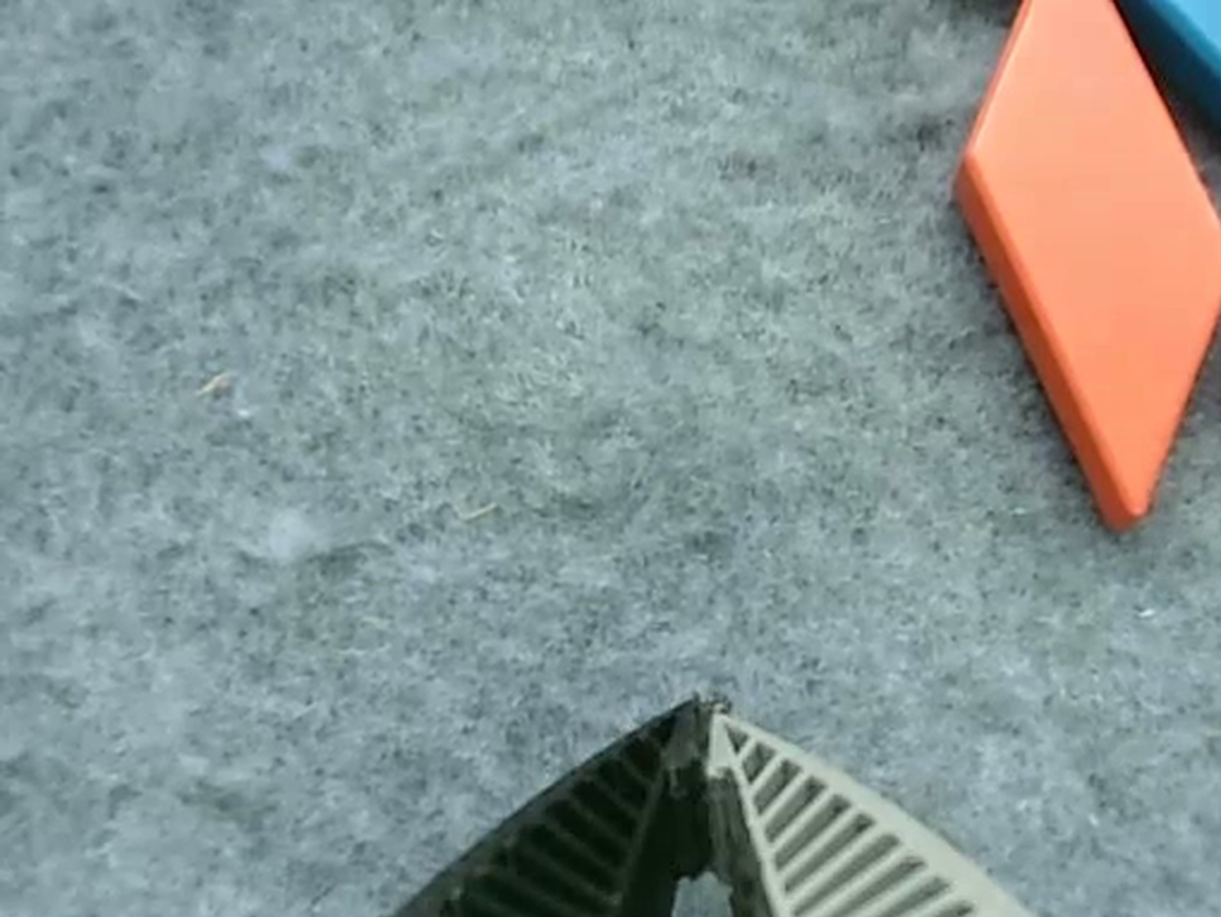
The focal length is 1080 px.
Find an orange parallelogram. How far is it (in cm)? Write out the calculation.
Pixel: (1100, 240)
Edge pixels: (1002, 297), (1211, 202)
Size in the image = √((1211 − 1002)² + (297 − 202)²) = 230 px
Actual size ≈ 2.6 cm
Distance = focal length × actual size / size in the image = 1080 × 2.6 / 230 = 12.2 cm
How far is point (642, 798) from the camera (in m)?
0.112
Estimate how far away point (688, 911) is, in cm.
13.2
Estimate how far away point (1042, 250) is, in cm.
12.7
